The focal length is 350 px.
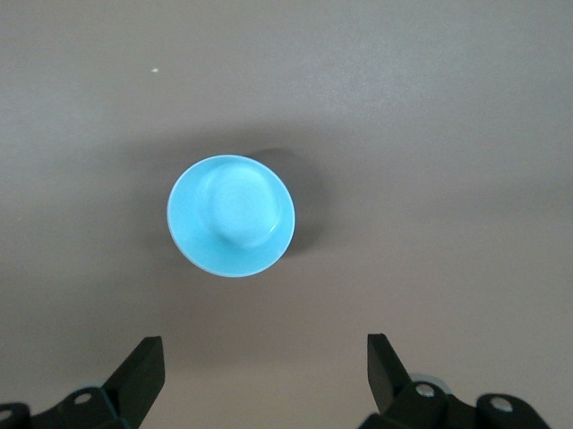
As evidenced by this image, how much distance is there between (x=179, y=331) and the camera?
419mm

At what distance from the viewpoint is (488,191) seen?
1.164 ft

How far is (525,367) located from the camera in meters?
0.414

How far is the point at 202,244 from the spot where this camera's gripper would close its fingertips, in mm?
220

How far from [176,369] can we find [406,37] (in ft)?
1.490

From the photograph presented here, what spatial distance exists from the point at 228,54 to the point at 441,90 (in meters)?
0.206

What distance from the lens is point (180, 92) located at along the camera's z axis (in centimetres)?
33.9

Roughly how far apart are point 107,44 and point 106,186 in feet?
0.462

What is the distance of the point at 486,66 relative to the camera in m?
0.321

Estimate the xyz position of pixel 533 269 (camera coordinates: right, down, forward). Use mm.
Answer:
(269, 59, 378)

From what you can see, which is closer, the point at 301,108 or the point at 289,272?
the point at 301,108

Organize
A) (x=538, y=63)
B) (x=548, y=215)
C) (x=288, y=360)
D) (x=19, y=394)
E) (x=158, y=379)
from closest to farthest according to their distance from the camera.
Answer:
1. (x=158, y=379)
2. (x=538, y=63)
3. (x=548, y=215)
4. (x=288, y=360)
5. (x=19, y=394)

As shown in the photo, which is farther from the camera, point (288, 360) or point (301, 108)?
point (288, 360)

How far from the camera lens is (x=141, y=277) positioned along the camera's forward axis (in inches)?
15.75

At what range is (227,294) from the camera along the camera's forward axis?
40.2 centimetres

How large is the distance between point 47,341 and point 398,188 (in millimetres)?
462

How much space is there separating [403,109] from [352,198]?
101 millimetres

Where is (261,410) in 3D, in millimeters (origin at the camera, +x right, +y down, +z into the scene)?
(-35, 255, 450)

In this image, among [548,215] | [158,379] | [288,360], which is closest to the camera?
[158,379]

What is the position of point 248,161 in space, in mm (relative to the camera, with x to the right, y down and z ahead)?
(-39, -53, 335)

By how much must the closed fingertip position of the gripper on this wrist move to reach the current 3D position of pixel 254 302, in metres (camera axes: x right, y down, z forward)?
(-0.029, 0.041, 0.240)

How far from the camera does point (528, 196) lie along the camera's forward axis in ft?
1.162

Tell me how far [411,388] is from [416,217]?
0.924 feet

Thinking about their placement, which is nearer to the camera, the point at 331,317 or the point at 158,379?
the point at 158,379

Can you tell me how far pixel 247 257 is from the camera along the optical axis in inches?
14.59

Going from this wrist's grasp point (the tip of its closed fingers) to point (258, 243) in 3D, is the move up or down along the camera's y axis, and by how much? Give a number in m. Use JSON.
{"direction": "up", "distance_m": 0.030}

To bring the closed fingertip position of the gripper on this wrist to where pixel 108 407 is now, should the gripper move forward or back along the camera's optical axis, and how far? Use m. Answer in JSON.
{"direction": "back", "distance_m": 0.062}
